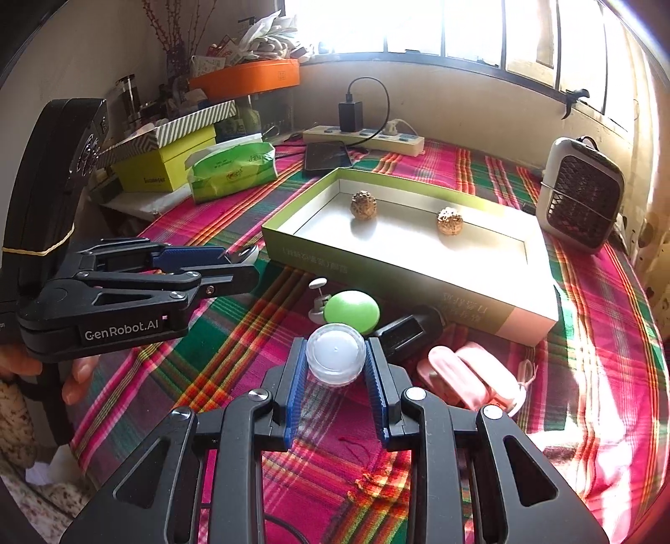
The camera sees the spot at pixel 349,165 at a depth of 36.5 cm.
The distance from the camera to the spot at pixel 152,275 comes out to 10.3 cm.
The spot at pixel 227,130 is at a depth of 52.0 cm.
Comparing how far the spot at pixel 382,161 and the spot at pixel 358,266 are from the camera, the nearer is the spot at pixel 358,266.
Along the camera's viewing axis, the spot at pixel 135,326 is 7.7 cm out.
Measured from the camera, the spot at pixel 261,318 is 18.9 cm away.
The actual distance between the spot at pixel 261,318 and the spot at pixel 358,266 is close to 8.3 cm.
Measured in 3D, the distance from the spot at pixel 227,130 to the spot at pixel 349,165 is 38.0 cm.
